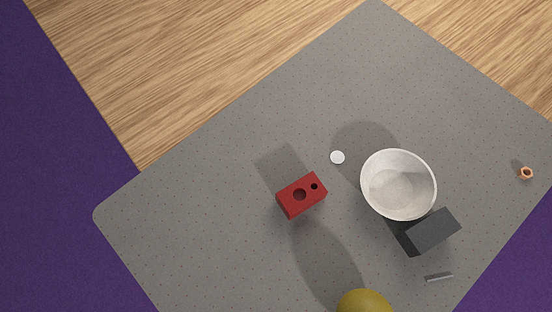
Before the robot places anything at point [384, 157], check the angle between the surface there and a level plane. about 60 deg
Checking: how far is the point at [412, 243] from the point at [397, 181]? about 96 mm
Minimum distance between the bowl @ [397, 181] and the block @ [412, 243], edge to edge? about 4 mm
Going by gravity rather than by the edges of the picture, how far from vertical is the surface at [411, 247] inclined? about 0 deg
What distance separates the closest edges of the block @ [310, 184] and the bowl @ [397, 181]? about 44 mm
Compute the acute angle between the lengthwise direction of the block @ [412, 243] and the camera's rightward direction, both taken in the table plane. about 30 deg
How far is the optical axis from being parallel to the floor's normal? about 22 deg
